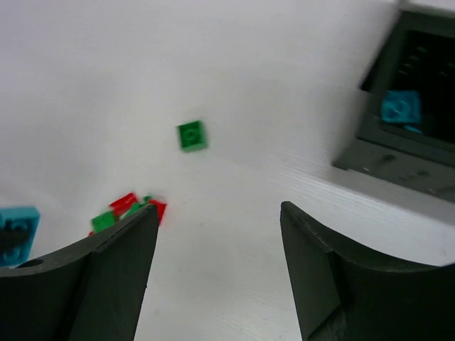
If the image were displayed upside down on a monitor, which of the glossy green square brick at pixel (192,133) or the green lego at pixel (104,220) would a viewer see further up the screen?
The green lego.
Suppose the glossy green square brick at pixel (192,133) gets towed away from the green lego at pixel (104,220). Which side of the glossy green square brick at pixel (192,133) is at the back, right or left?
Left.
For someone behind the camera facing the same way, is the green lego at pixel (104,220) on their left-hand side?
Yes.
